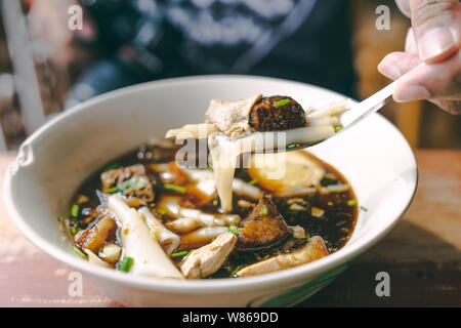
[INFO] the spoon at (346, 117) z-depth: 26.0 centimetres
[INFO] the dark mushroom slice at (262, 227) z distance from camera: 25.8 centimetres
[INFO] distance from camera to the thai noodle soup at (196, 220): 27.6 centimetres
